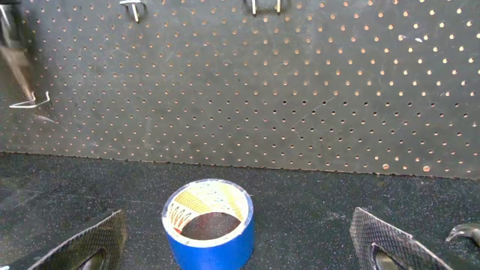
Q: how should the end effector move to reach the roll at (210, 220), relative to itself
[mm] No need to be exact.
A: Left 37 mm, down 154 mm and forward 138 mm
